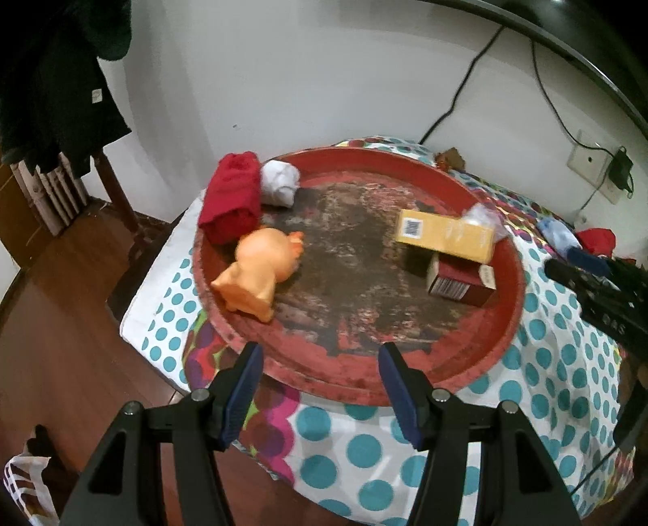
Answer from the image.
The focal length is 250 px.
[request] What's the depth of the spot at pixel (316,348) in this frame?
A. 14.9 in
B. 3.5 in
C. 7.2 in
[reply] C. 7.2 in
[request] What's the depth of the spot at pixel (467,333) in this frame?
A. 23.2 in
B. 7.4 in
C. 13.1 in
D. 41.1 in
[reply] B. 7.4 in
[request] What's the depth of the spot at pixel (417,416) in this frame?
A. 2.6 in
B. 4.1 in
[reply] A. 2.6 in
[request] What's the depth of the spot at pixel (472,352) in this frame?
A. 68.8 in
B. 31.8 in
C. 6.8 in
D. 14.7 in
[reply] C. 6.8 in
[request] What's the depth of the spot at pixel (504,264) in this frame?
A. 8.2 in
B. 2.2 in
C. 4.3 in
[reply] A. 8.2 in
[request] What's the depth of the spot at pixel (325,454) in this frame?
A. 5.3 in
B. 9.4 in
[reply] A. 5.3 in
